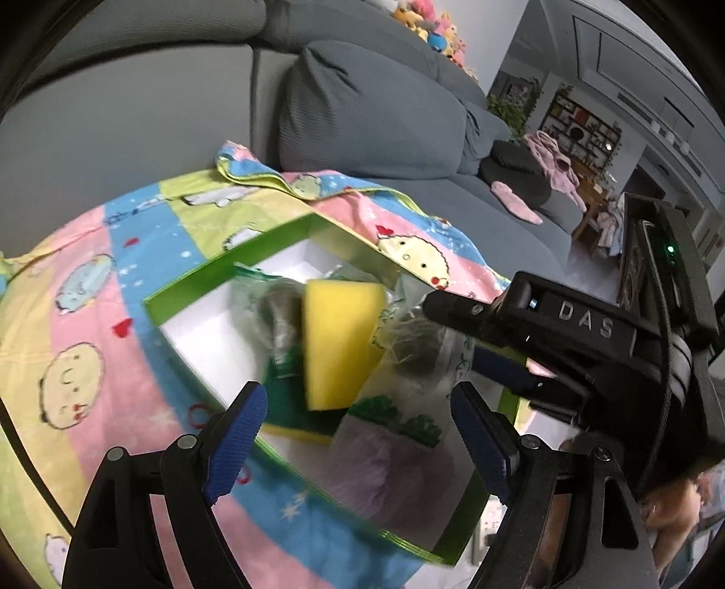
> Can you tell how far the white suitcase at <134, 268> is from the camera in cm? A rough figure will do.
not in the image
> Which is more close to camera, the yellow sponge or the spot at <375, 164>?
yellow sponge
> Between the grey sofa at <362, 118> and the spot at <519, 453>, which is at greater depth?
grey sofa at <362, 118>
